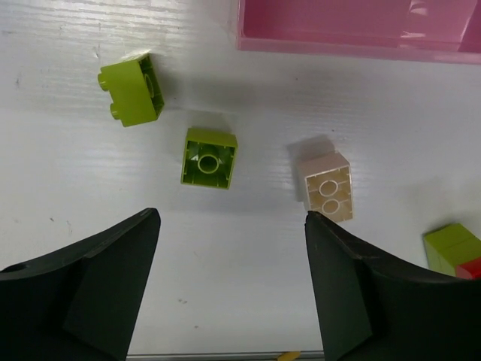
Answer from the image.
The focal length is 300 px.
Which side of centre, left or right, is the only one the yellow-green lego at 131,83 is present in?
Left.

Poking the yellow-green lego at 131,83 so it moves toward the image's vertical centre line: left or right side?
Left.

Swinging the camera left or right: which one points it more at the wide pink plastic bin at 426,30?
Right.

